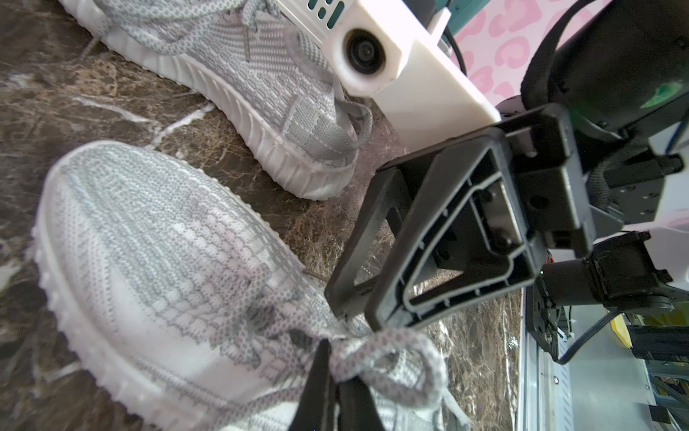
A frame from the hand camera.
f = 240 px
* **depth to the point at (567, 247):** 0.110m
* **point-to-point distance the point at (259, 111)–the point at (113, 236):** 0.095m
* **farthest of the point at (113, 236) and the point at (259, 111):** The point at (259, 111)
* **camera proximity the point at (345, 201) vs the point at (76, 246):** The point at (76, 246)
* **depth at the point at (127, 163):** 0.122m
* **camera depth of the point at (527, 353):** 0.321m
